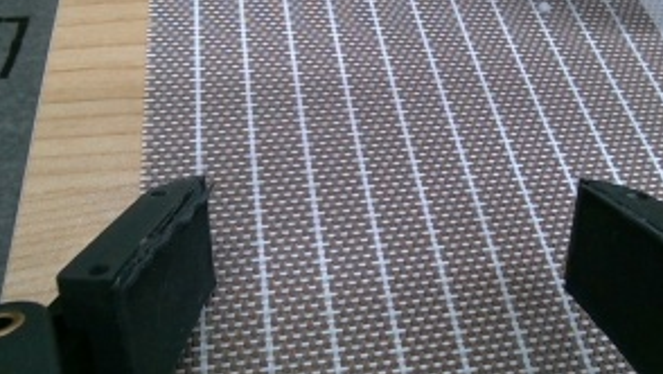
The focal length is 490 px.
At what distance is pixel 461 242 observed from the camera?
11.0 cm

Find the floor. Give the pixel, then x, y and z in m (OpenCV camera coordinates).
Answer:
(10,43), at (-0.621, -0.278, 0.957)

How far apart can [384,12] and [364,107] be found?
3.6 cm

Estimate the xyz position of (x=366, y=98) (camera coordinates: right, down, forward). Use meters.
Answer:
(0.009, -0.023, 0.128)

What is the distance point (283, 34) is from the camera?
13.8cm

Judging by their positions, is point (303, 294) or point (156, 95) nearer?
point (303, 294)

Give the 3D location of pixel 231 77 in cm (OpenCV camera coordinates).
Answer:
(-2.6, -2.9, 12.9)

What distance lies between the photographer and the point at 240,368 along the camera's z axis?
9.6 centimetres

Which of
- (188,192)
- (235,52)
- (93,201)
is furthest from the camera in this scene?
(235,52)

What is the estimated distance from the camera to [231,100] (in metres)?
0.126

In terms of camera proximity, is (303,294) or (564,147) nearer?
(303,294)

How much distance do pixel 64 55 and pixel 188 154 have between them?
47 mm

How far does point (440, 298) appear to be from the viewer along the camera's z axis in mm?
104

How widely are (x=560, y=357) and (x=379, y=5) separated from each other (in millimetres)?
106

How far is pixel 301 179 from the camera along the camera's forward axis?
11.6 cm

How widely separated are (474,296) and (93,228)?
0.084 m

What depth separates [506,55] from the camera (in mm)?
138

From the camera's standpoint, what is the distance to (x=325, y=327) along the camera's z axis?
0.100 metres
